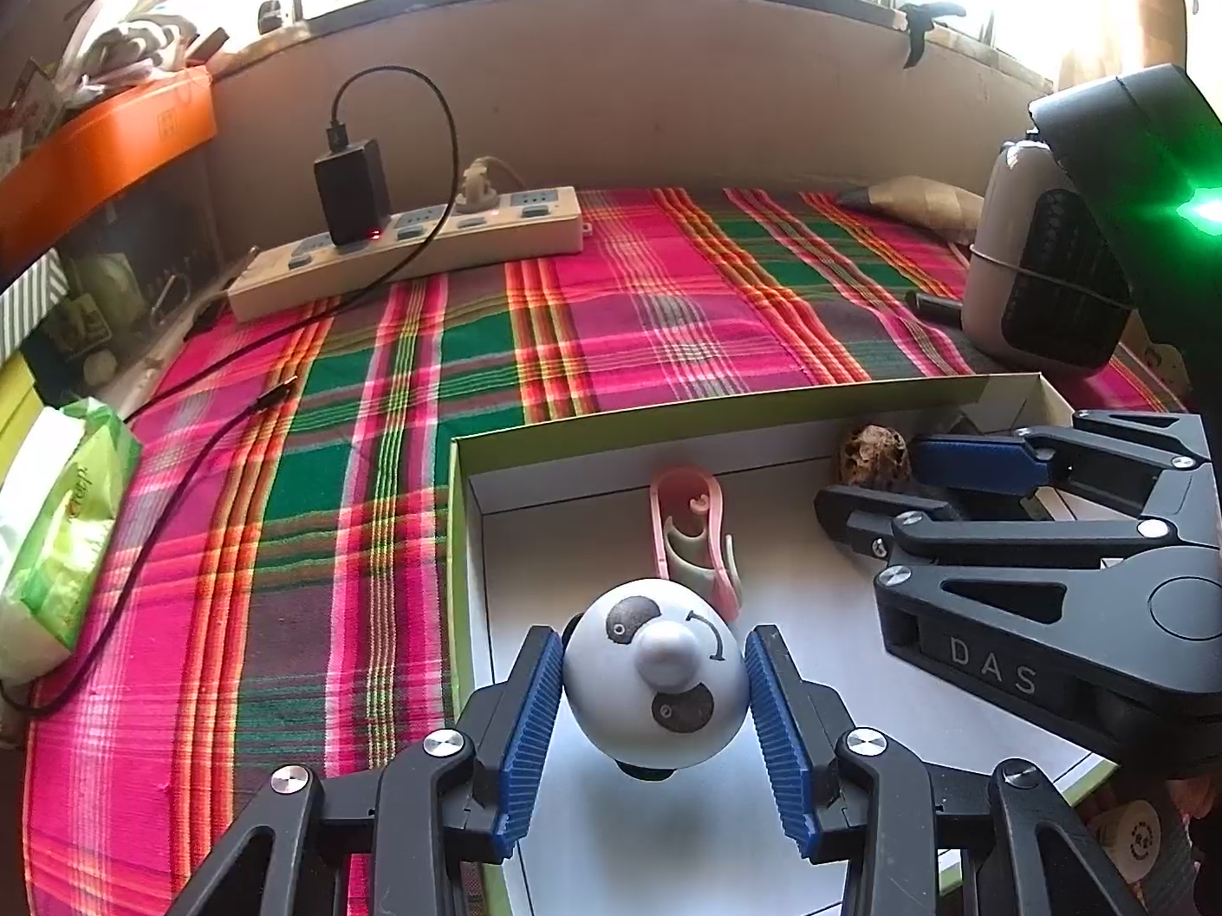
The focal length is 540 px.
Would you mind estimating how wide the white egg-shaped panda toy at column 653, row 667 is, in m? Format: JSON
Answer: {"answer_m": 0.039}
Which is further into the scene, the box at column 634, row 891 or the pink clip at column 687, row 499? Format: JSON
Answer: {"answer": "pink clip"}
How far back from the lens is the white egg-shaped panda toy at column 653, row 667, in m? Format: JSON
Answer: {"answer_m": 0.104}
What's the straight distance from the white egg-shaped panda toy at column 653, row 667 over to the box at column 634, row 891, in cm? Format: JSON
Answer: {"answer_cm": 5.9}
